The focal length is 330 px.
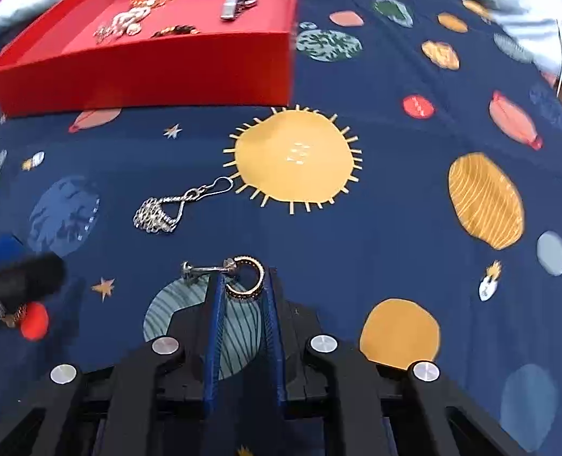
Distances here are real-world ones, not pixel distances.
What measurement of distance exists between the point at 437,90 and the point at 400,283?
14.3 centimetres

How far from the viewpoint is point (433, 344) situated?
0.400 feet

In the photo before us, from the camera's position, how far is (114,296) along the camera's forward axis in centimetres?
13.4

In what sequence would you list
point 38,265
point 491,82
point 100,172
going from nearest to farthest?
point 38,265 < point 100,172 < point 491,82

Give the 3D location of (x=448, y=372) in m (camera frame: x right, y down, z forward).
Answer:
(0.070, 0.060, 0.116)

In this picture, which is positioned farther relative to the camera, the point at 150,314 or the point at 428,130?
the point at 428,130

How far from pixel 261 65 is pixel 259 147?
4.4 centimetres

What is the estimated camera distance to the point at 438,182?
0.16 m

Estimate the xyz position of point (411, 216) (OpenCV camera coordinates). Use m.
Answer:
(0.062, -0.005, 0.151)

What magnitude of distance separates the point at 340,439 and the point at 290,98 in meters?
0.17

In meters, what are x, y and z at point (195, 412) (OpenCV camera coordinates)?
(-0.019, 0.044, 0.068)

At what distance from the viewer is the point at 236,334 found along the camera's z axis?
127 millimetres

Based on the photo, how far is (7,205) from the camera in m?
0.16

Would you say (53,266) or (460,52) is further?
(460,52)

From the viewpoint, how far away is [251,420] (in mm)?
110

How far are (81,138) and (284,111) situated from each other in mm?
132

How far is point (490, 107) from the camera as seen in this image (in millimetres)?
192

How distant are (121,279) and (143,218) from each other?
3.3 cm

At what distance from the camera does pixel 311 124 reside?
18.0 centimetres

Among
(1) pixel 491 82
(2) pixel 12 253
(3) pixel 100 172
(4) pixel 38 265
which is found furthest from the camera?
(1) pixel 491 82

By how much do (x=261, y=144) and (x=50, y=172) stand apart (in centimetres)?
13.3

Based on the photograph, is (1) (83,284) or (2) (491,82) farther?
(2) (491,82)

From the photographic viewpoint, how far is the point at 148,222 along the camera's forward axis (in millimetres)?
152
